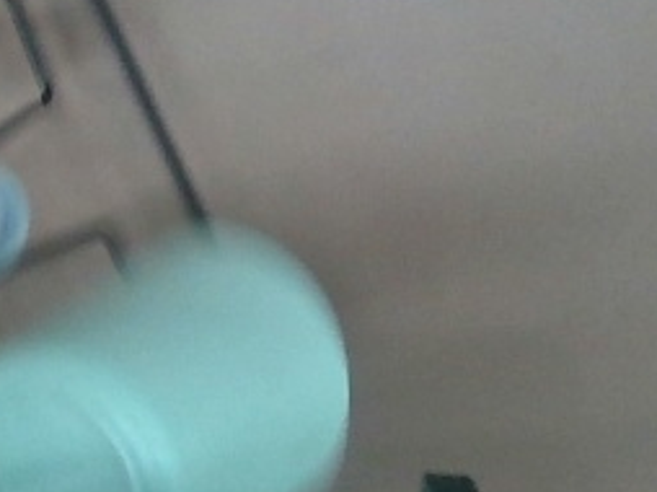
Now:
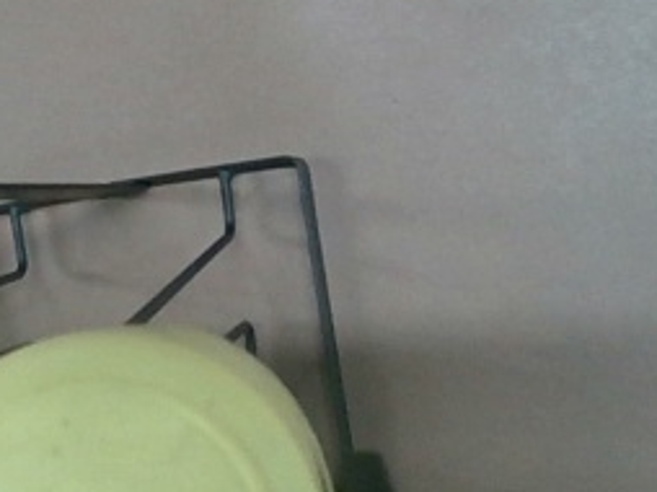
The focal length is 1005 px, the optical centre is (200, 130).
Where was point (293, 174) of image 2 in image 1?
out of view
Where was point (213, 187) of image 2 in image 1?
out of view
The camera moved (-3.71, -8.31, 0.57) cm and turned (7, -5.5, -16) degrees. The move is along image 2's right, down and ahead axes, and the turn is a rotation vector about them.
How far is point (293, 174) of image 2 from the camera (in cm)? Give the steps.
Match in image 1: out of view, so can't triangulate
Depth ~ 33.7 cm
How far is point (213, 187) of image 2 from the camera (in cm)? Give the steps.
Match in image 1: out of view, so can't triangulate
Depth ~ 34.4 cm
